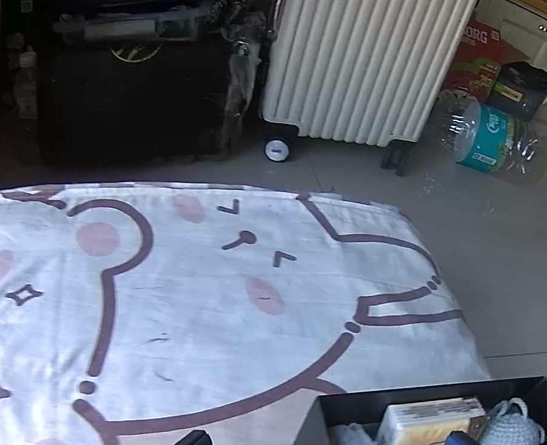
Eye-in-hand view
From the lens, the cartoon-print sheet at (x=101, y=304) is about 0.366 metres away.
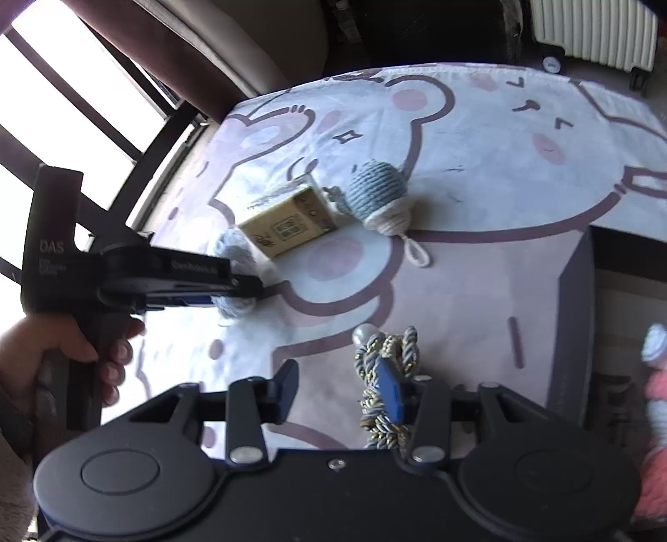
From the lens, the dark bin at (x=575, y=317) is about 0.138 metres away.
